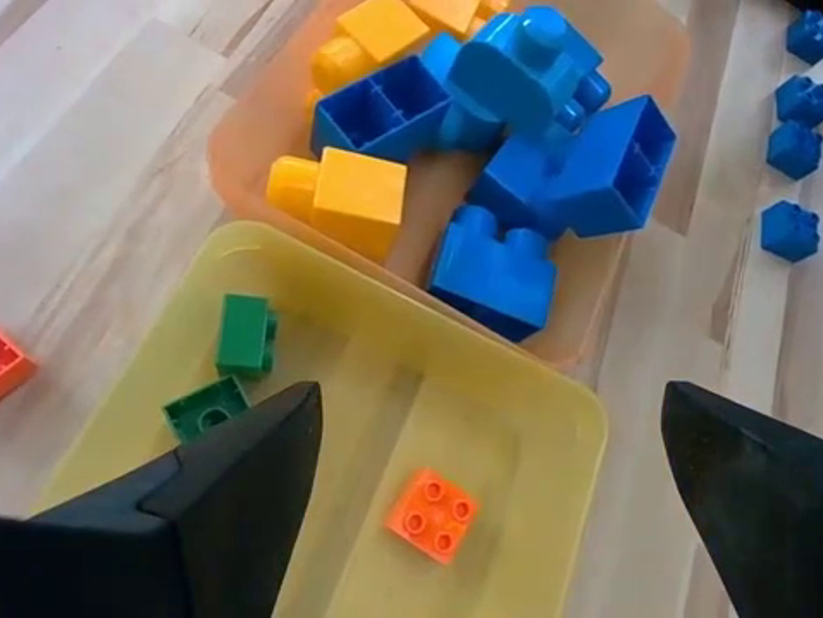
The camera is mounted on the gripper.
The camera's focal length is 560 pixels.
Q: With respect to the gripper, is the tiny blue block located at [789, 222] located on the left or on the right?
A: Right.
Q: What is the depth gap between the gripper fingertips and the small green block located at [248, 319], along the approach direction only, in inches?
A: 5.1 inches.
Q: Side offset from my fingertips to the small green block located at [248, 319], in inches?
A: 3.8 inches left.
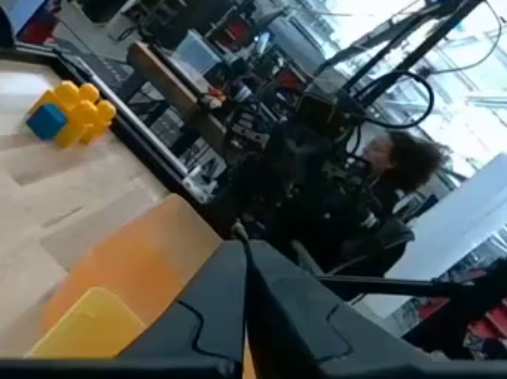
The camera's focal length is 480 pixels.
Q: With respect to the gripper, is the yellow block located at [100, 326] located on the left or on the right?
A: Left.
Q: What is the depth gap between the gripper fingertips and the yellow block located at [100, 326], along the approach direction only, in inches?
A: 6.1 inches.
